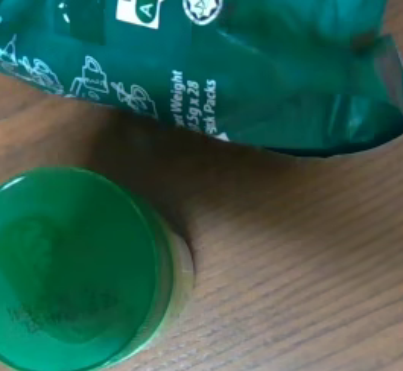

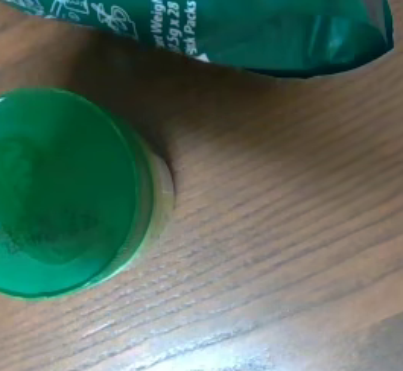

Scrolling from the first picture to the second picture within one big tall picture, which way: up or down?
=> down
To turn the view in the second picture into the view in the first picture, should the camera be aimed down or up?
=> up
